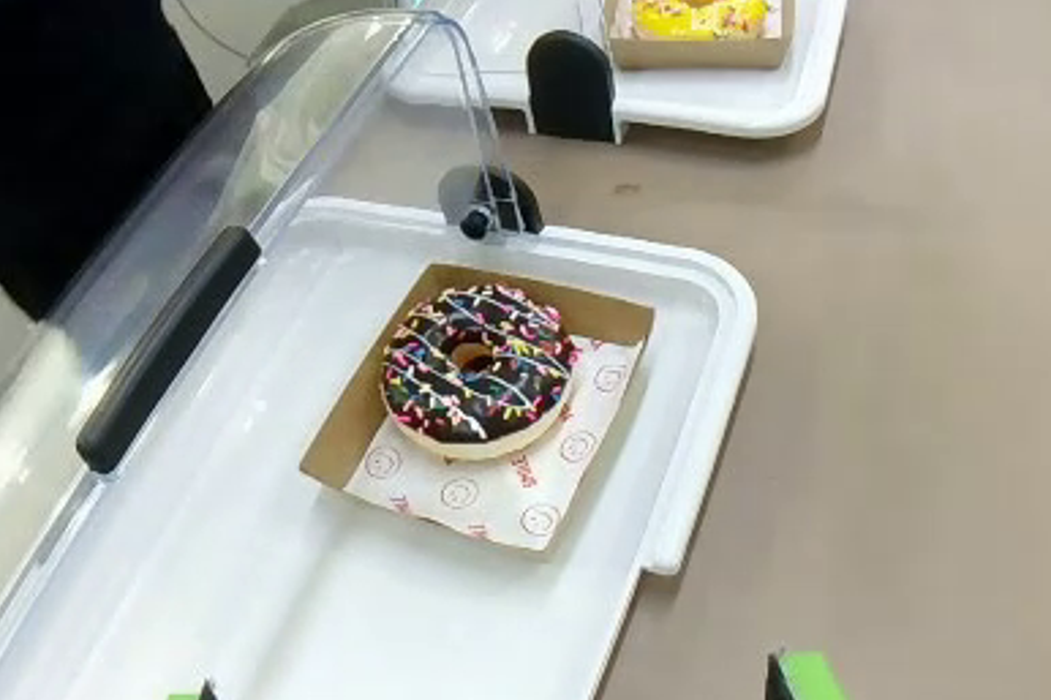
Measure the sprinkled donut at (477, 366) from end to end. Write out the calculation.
True span ≈ 9.1 cm
Edges: (398, 332), (559, 413)
Span in the image = √((559 − 398)² + (413 − 332)²) = 180 px
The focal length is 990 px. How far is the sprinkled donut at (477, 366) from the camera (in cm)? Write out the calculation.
Depth = focal length × true span ÷ span in the image = 990 × 9.1 ÷ 180 = 50.0 cm
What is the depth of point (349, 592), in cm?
45.0
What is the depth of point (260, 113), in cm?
39.6
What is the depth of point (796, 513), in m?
0.44
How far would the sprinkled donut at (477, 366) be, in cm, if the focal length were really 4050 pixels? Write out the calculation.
Depth = focal length × true span ÷ span in the image = 4050 × 9.1 ÷ 180 = 204.8 cm
